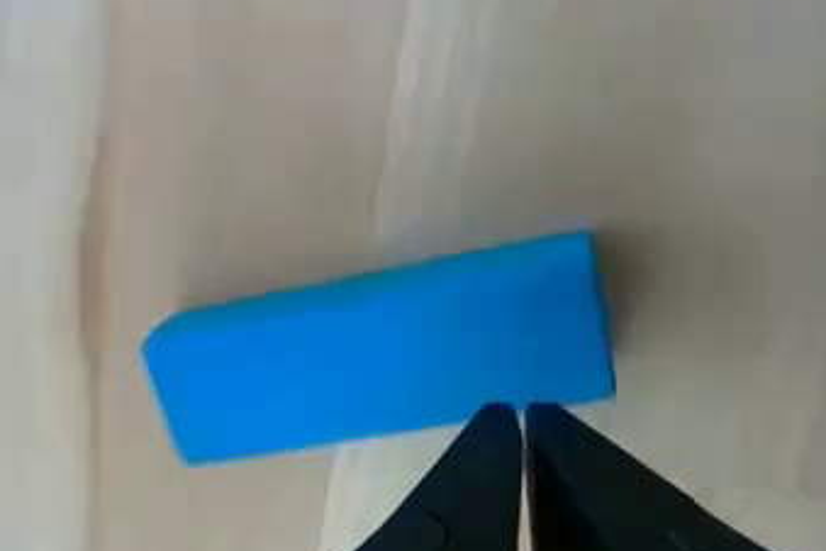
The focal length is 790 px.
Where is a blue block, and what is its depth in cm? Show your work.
Position in the image: (369, 354)
Endpoints: (153, 387), (603, 313)
Apparent span = √((603 − 153)² + (387 − 313)²) = 456 px
True span ≈ 7.3 cm
Distance from the camera = focal length × true span / apparent span = 790 × 7.3 / 456 = 12.6 cm
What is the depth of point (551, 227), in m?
0.125
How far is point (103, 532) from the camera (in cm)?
15.7
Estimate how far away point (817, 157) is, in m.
0.116
